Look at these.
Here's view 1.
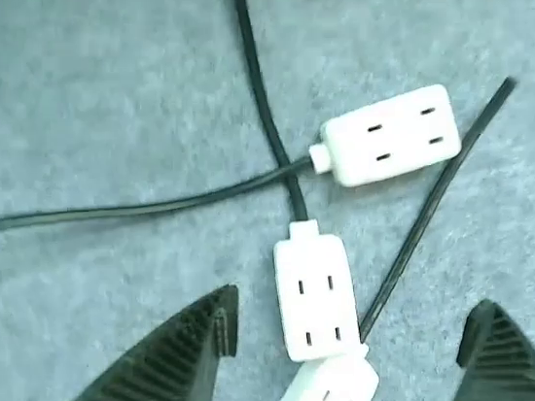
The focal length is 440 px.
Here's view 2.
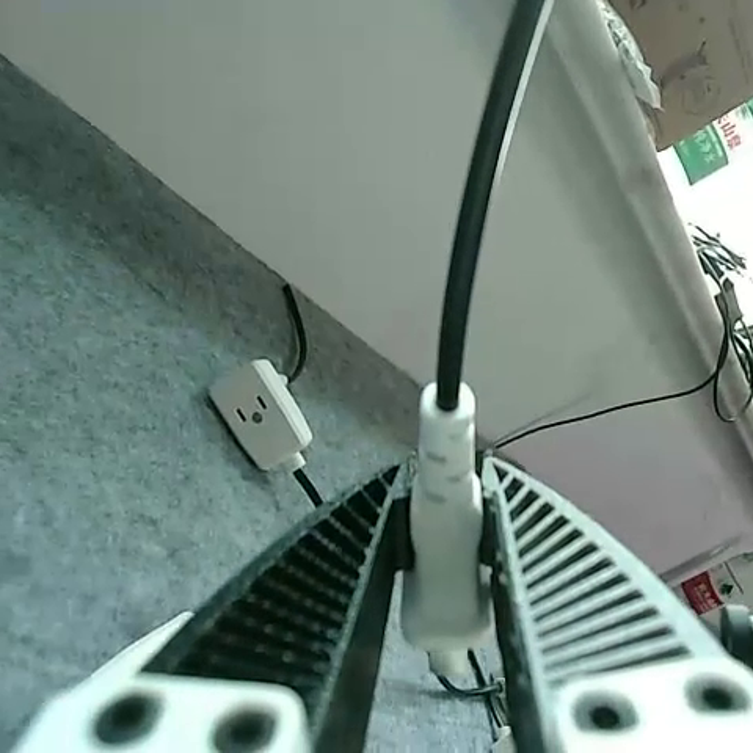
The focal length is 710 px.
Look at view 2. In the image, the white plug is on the left.
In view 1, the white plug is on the right.
